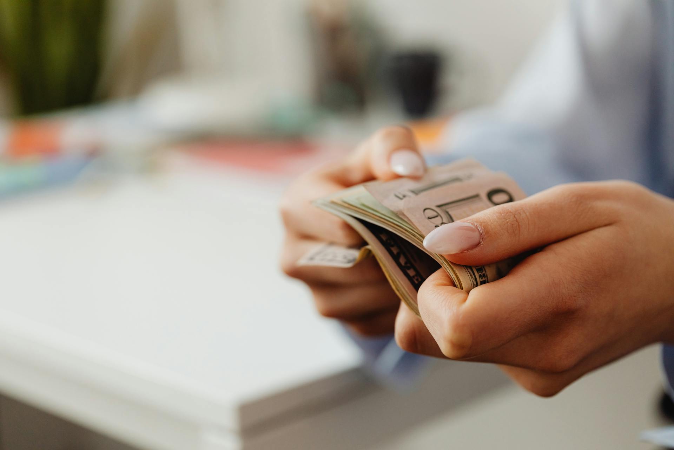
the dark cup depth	134 centimetres
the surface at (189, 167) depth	120 centimetres
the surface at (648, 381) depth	78 centimetres
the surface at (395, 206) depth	60 centimetres
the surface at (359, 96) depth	153 centimetres
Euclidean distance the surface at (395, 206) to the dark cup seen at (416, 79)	77 centimetres
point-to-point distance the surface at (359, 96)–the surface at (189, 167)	41 centimetres
